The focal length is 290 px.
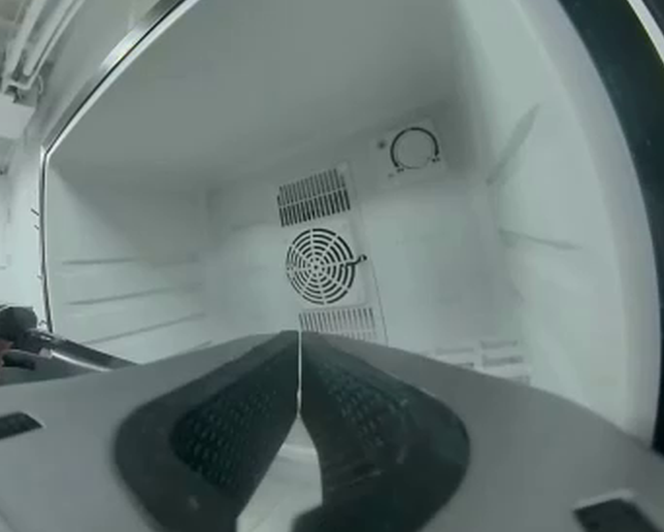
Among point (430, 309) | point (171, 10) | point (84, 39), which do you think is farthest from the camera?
point (84, 39)

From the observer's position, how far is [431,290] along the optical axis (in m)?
0.271

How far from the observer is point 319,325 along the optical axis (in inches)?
12.83

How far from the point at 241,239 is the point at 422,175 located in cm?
22.9

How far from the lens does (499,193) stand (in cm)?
16.6

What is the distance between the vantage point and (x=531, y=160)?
0.289 ft

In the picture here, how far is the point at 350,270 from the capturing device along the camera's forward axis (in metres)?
0.296

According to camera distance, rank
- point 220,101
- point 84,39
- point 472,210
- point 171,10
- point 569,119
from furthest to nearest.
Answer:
point 84,39
point 472,210
point 220,101
point 171,10
point 569,119

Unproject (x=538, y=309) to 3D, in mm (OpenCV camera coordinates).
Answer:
(100, 26, 132)

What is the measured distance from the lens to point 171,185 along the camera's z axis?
32.2 cm

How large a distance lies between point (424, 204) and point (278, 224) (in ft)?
0.536

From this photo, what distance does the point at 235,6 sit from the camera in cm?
9.9

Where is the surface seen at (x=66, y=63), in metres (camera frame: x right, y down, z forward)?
(-2.305, -1.602, 1.489)

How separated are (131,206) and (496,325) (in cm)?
39.0

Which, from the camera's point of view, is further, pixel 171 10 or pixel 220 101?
pixel 220 101

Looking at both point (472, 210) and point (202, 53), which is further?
point (472, 210)

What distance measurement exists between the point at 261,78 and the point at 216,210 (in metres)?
0.243

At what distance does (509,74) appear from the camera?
75mm

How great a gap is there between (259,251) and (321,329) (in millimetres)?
117

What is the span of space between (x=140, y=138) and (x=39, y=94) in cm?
367.1

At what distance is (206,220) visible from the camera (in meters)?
0.381

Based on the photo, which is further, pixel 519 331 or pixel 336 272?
pixel 336 272

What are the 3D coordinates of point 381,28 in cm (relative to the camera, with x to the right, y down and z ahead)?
(3.2, -13.3, 13.0)
